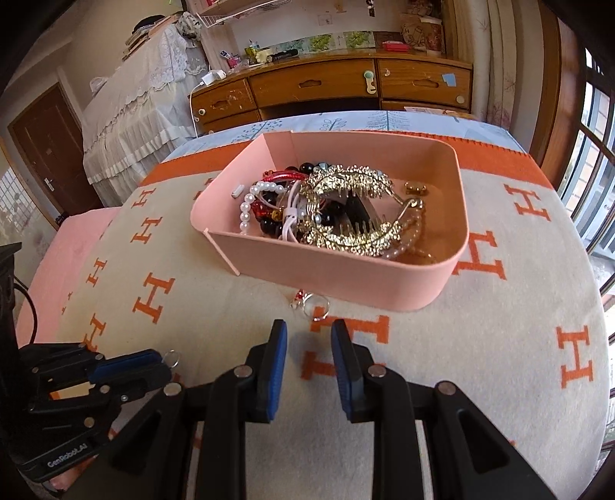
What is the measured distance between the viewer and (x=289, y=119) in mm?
349

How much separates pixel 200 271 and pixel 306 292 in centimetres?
9.5

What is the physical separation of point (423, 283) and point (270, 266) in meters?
0.09

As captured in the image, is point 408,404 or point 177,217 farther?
point 177,217

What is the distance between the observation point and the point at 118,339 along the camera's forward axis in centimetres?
15.8

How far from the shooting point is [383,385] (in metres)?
0.07

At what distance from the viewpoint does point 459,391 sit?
0.06m

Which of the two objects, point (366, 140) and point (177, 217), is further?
point (177, 217)

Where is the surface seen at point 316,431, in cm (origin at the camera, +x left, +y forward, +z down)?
(-0.4, 9.9, 8.5)

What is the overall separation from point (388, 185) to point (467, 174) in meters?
0.12

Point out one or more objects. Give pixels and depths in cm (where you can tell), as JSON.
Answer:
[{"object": "wooden dresser", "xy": [334, 88], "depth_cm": 66.6}, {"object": "pink box", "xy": [346, 280], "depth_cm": 11.8}, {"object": "red stone", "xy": [313, 304], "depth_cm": 14.2}, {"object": "brown door", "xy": [50, 142]}]

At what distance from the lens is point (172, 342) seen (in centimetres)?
14.7

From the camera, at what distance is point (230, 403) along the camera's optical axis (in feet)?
0.20

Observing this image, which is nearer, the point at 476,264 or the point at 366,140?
the point at 476,264

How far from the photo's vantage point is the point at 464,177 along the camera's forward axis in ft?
0.59

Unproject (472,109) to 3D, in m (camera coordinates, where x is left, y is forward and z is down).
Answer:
(-0.572, 0.530, -0.539)

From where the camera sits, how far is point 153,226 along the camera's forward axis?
0.25 m

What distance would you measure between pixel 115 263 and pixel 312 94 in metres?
0.83
